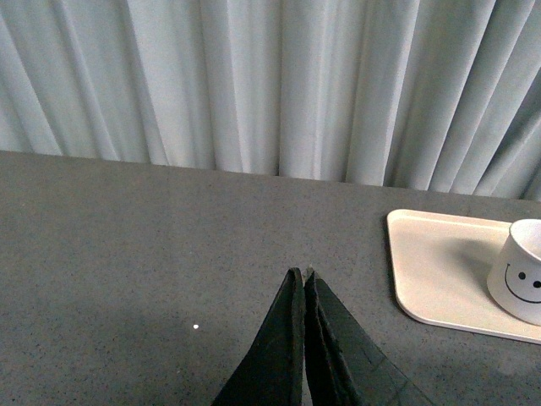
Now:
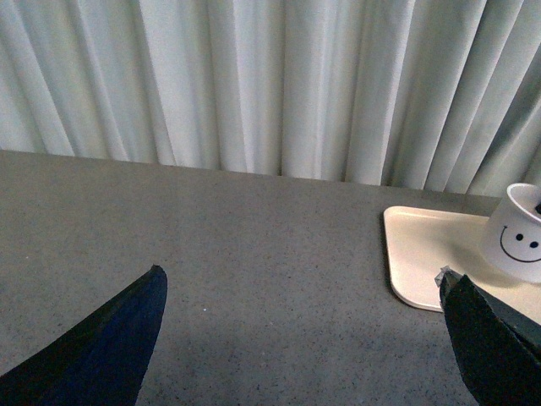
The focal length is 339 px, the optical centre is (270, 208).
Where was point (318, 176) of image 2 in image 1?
[317, 176]
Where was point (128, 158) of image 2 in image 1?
[118, 158]
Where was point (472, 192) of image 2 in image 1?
[479, 193]
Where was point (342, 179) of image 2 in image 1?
[343, 179]
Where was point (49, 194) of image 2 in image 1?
[34, 198]
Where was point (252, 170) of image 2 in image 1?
[248, 170]
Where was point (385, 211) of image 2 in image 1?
[389, 214]
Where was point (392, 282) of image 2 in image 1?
[397, 294]
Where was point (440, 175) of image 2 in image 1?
[446, 175]
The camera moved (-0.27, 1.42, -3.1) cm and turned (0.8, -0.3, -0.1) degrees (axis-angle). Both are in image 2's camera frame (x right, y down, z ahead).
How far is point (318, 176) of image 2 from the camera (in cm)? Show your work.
Same point in image 1: (317, 176)
Lens distortion: small
Corrected for the turn = (317, 176) rotated by (-0.8, 0.3, 0.1) degrees = (319, 181)
Disparity in y = 181 - 176 = 5 px, too small to triangulate
Depth ~ 70.2 cm
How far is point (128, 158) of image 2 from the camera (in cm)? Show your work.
Same point in image 1: (118, 158)
Lens distortion: small
Corrected for the turn = (118, 158) rotated by (-0.8, 0.3, 0.1) degrees = (121, 163)
Disparity in x = 121 - 128 = -7 px, too small to triangulate
Depth ~ 75.3 cm
